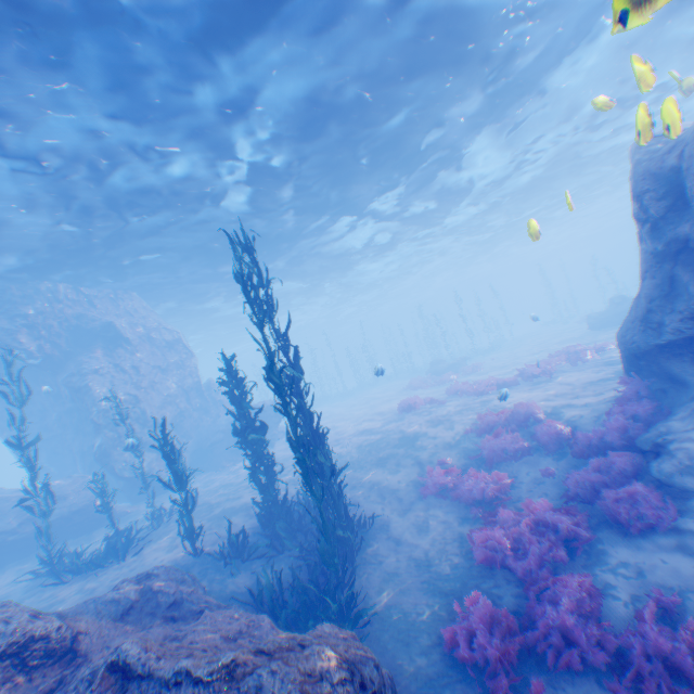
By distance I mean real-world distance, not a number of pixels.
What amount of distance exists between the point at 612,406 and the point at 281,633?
9.82 meters

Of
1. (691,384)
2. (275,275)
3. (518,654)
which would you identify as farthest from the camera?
(275,275)

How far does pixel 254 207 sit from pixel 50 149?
8406 mm

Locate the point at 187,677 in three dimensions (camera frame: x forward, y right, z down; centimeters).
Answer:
(386, -178, 367)

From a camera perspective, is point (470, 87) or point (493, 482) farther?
point (470, 87)

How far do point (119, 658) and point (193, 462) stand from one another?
19.3m

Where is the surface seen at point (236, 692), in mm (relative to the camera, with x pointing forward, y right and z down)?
(3768, -1195, 3750)

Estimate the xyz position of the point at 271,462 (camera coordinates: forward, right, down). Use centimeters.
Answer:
(1045, -227, 348)

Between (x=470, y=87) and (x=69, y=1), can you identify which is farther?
(x=470, y=87)

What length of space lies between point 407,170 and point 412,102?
531cm

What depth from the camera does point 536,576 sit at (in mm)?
6691

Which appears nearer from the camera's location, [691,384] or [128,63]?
[691,384]

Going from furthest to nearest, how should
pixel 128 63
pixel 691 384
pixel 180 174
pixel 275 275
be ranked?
1. pixel 275 275
2. pixel 180 174
3. pixel 128 63
4. pixel 691 384

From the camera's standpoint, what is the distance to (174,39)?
8688 mm

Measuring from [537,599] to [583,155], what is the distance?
29.7 m

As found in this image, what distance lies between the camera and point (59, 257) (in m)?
16.6

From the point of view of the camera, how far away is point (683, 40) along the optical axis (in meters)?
15.4

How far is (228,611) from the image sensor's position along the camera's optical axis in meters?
6.52

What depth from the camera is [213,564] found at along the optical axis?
30.7 feet

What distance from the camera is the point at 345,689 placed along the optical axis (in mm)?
3936

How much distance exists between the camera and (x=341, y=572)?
8.10 m

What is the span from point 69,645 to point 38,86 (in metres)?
12.2

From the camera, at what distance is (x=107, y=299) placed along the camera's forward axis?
2169cm
